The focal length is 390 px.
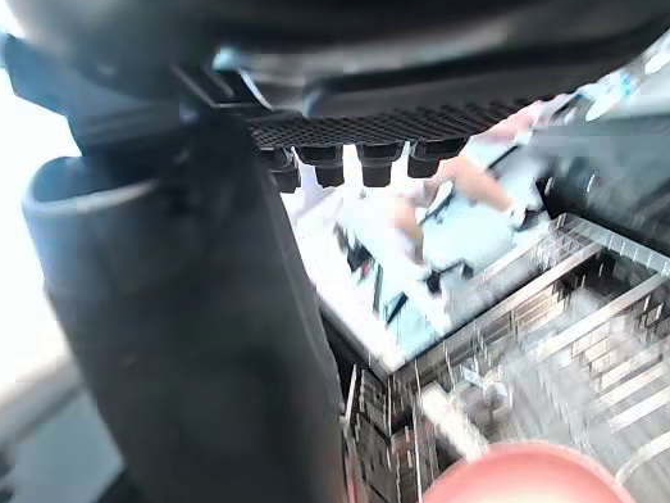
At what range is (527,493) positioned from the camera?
0.969ft

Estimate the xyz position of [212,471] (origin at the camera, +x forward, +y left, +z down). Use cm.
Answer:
(5.9, 1.8, 3.3)

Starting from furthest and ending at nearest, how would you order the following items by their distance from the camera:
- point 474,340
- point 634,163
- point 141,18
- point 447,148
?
point 474,340 → point 634,163 → point 447,148 → point 141,18

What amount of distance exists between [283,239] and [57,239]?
2.9cm

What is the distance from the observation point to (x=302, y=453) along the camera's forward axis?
0.208ft

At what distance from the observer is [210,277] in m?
0.055

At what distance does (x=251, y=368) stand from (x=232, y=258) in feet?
0.054

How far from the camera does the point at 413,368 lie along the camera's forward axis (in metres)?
0.545

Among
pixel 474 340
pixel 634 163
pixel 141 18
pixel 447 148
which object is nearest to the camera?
pixel 141 18

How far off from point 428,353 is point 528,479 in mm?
238

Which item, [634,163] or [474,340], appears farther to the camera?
[474,340]

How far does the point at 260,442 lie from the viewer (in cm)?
5.9

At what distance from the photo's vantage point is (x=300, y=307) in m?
0.063

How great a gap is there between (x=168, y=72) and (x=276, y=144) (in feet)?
0.110

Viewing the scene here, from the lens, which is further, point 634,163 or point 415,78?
point 634,163

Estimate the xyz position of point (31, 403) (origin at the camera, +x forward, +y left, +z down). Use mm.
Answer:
(190, 144, 72)

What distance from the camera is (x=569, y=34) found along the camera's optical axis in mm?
48

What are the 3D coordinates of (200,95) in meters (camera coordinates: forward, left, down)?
(0.055, 0.019, -0.022)

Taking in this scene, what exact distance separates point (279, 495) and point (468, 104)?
7.0 cm

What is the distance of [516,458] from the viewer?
0.303 meters

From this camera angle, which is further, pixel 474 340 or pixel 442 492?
pixel 474 340

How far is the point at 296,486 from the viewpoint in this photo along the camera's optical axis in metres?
0.064
